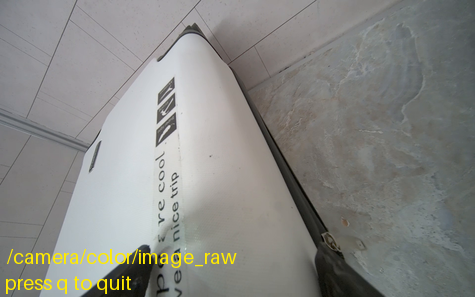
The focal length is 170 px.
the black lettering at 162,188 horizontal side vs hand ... left
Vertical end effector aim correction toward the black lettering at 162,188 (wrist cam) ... up
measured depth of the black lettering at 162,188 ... 5 inches
